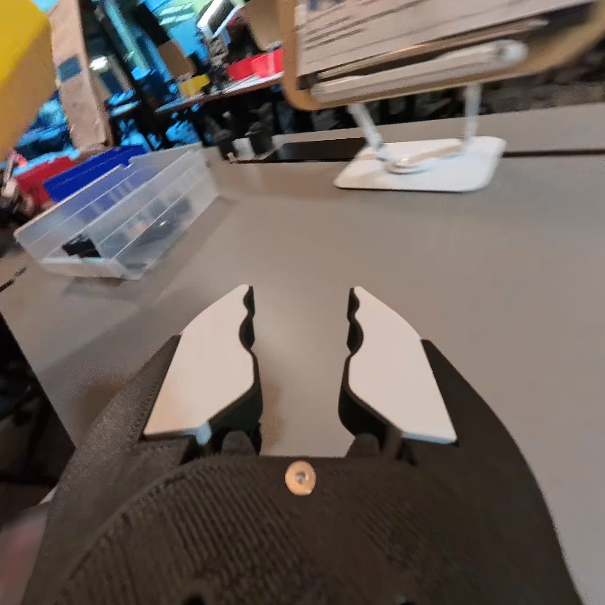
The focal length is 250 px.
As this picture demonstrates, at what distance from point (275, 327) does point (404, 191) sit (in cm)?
28.7

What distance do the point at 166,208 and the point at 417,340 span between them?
48.6 cm

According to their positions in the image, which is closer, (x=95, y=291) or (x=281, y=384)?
(x=281, y=384)

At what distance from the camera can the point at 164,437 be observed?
61mm

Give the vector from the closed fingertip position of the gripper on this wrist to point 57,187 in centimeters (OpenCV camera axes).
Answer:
(-64.9, -29.8, 52.7)

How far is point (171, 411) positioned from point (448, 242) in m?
0.312

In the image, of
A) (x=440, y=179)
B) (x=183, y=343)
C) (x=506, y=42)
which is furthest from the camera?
(x=440, y=179)

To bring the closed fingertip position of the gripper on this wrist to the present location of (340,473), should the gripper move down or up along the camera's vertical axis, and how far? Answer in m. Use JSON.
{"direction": "down", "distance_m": 0.042}

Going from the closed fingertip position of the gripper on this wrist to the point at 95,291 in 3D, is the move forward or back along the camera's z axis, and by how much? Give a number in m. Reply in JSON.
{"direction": "forward", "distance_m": 0.287}

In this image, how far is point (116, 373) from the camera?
0.954 feet

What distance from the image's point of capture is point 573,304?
0.205 meters

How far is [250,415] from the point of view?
74 mm

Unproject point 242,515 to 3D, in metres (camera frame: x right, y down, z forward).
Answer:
(-0.011, 0.038, 0.045)

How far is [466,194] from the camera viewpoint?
33.5cm

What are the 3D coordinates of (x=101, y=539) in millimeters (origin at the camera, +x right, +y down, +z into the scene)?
(-34, 39, 42)

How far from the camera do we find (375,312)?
0.352 feet

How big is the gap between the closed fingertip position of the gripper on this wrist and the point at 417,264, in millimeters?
186

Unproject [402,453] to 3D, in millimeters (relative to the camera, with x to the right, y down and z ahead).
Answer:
(25, 38, 64)

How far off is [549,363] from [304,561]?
0.226 metres

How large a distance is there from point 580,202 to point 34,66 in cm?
53.8

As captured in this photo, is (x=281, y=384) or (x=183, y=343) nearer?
(x=183, y=343)

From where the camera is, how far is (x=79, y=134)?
1.049 m

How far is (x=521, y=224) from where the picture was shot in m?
0.275

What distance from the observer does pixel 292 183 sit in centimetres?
50.3

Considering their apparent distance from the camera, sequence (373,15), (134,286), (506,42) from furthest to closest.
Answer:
(134,286), (373,15), (506,42)

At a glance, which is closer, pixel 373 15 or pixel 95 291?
pixel 373 15

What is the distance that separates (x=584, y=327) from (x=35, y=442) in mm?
1633
